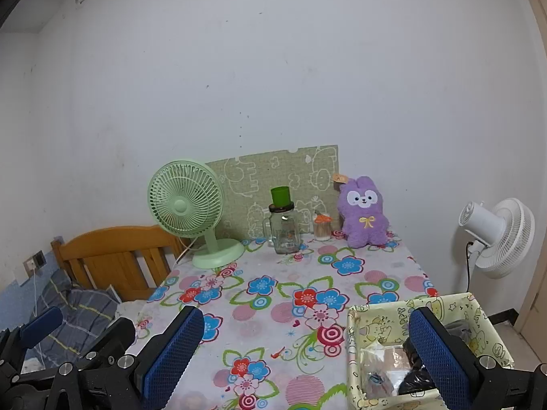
Q: If the camera were centred on the purple plush bunny and should pan to centre the green desk fan located at <186, 193>, which pan direction would be an error, left or right?
A: Right
Q: Suppose the frame were flipped horizontally; would the green desk fan located at <186, 193> then be rightward of the white fan located at <505, 230>?
A: Yes
Q: Two claims: the white fan located at <505, 230> is to the left of the purple plush bunny, or the white fan located at <505, 230> is to the right of the purple plush bunny, from the camera's view. Which direction appears in the true claim: left or right?
A: Right
